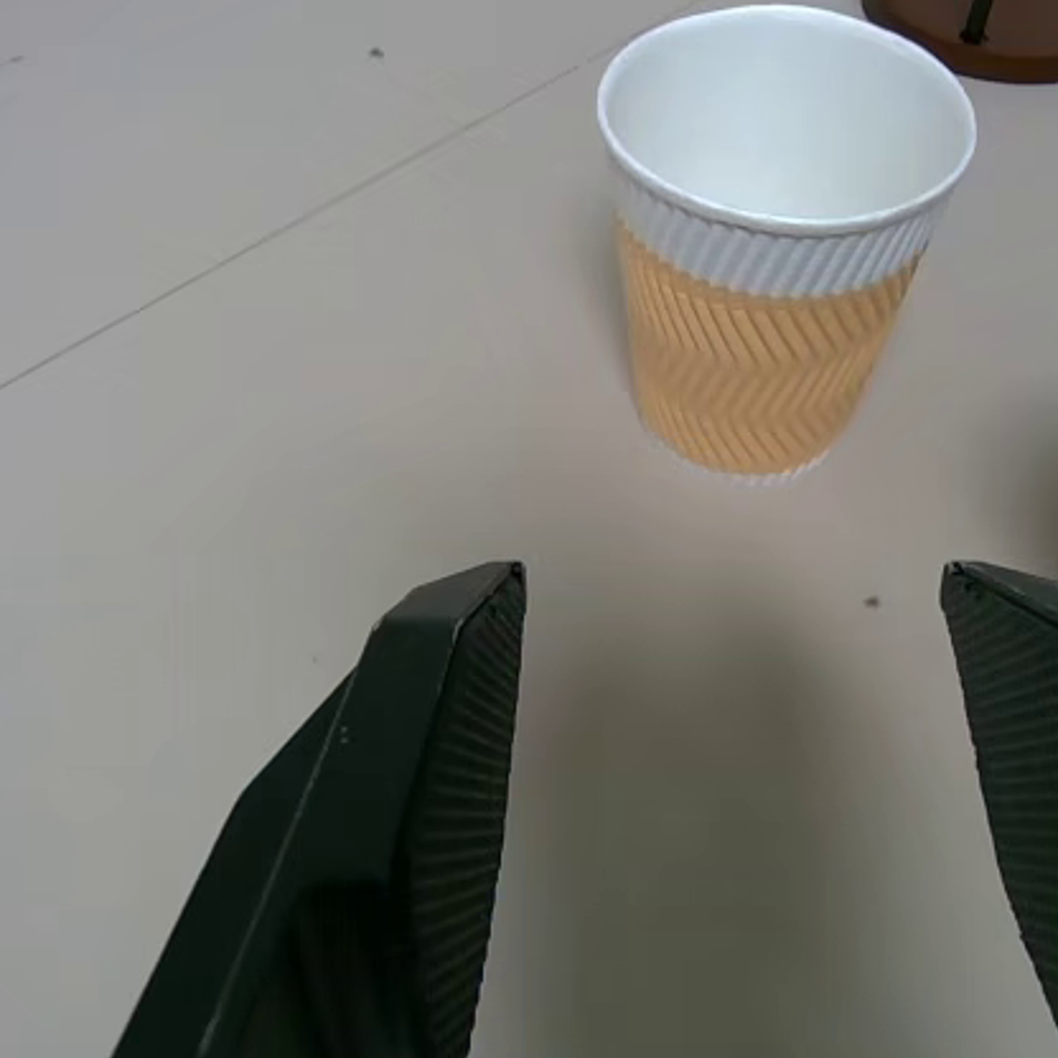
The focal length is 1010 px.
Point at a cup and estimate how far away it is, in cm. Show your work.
Location: (789, 143)
Endpoints: (646, 424), (834, 14)
Size in pixels = sqrt((834 - 646)^2 + (424 - 14)^2) = 451 px
Physical size: about 9.7 cm
Depth = focal length * physical size / size in pixels = 1010 * 9.7 / 451 = 21.7 cm
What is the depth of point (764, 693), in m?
0.21
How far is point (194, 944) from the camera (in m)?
0.06
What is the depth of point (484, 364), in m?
0.27
